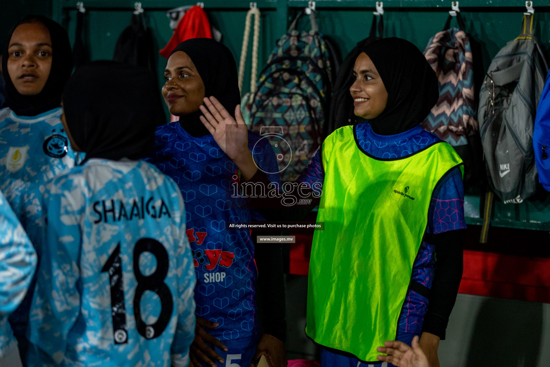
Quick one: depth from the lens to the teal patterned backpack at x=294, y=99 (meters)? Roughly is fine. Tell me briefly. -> Maybe 2.2 m.
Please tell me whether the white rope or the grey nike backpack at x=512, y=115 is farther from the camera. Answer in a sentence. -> I think the white rope.
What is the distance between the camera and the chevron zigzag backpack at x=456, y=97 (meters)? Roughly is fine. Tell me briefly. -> 2.2 m from the camera.
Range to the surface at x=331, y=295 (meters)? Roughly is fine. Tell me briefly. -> About 1.6 m.
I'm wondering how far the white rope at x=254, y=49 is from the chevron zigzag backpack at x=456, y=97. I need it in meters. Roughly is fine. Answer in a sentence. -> My estimate is 0.7 m.
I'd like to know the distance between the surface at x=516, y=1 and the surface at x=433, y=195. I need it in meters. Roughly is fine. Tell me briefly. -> Straight line: 0.9 m.
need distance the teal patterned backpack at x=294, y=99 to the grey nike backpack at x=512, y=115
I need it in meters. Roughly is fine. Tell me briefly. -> Approximately 0.6 m.
